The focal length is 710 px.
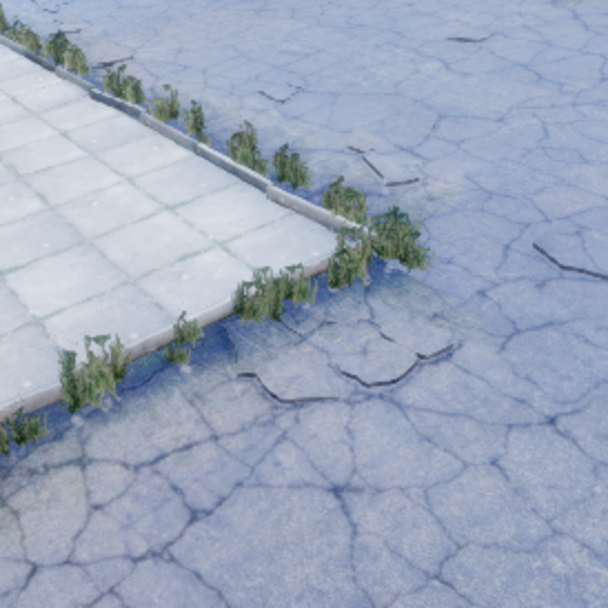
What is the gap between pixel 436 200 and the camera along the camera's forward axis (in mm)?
7796

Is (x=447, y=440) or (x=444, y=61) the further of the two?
(x=444, y=61)

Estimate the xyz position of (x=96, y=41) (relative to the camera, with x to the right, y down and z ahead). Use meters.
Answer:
(-4.01, -4.99, 13.29)

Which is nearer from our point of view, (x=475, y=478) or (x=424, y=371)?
(x=475, y=478)

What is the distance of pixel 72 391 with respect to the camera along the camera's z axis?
5079 mm

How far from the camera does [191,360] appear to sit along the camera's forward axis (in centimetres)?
571

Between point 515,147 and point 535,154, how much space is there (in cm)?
26

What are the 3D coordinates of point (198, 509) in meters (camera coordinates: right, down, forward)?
(-0.70, 1.34, 4.50)

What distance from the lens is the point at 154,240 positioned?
726 cm

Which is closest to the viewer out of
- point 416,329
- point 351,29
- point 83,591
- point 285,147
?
point 83,591

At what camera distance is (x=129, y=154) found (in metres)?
9.03

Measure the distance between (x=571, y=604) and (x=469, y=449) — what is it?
117 centimetres

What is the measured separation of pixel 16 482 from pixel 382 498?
2.48 metres

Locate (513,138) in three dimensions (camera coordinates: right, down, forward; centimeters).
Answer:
(236, -192, 898)

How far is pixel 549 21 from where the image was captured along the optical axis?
12623 millimetres

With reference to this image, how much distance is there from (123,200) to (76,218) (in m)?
0.60

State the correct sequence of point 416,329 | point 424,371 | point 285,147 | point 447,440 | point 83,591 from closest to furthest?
point 83,591 → point 447,440 → point 424,371 → point 416,329 → point 285,147

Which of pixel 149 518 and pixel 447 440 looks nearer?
pixel 149 518

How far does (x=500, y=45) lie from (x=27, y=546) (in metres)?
10.4

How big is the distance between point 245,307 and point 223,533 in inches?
85.2

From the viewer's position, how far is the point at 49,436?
5.00 m

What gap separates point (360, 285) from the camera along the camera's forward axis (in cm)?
646

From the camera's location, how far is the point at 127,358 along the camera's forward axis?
5.43m
